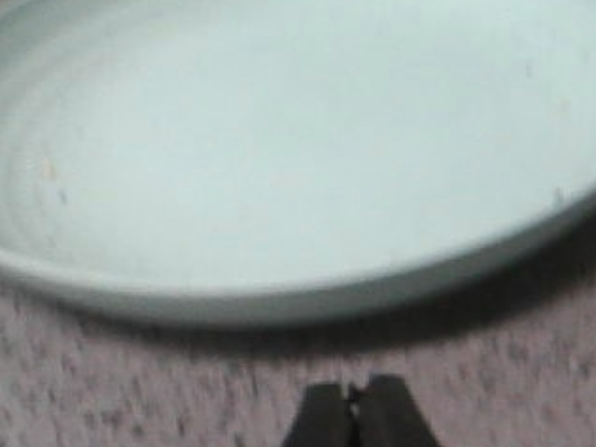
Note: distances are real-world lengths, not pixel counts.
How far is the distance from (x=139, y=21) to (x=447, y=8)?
0.333 ft

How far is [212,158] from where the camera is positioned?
251 mm

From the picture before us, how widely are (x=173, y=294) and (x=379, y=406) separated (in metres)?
0.077

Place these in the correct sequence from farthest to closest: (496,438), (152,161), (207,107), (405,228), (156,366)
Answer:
(207,107) > (152,161) > (405,228) > (156,366) > (496,438)

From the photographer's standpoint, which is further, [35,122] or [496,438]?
[35,122]

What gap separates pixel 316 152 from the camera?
248 millimetres

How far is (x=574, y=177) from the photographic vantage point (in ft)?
0.733

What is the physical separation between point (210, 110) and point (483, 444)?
13.8 cm

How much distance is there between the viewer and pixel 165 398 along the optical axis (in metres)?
0.188

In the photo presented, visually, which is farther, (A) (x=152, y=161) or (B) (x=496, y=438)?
(A) (x=152, y=161)

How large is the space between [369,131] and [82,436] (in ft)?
0.369

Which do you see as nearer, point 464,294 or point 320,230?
point 464,294

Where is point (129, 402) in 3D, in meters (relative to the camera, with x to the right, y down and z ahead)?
(-0.033, 0.035, 0.188)

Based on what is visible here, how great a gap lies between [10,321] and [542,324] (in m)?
0.116

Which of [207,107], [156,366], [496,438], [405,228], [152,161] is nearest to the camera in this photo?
[496,438]

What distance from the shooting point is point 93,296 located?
18.5cm

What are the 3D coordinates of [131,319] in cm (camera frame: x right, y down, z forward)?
(-3.6, 2.1, 20.8)

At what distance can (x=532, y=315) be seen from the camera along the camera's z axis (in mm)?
193

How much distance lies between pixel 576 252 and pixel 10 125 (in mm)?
160

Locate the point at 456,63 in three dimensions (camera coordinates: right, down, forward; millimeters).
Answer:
(48, -48, 275)

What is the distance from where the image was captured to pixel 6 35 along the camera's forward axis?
0.283 m

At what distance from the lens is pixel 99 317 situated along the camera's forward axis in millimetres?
210

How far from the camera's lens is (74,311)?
0.696 ft
